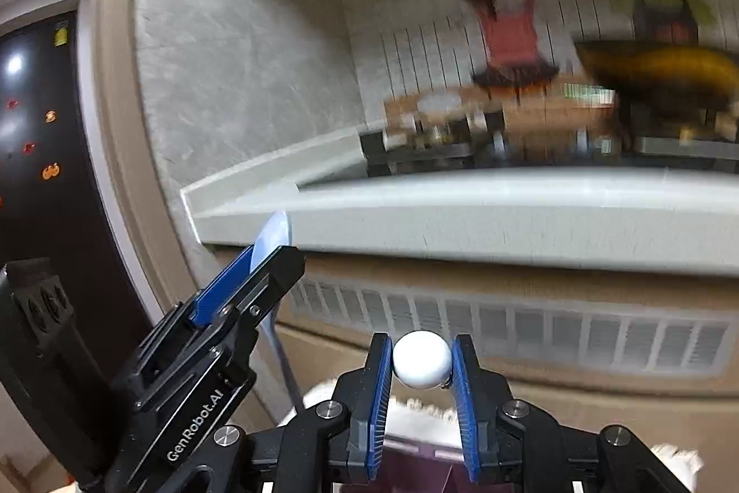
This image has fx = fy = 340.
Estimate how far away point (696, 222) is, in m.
0.181
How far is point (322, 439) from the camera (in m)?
0.067
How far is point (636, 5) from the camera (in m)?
0.485
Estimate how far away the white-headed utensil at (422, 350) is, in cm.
11.5
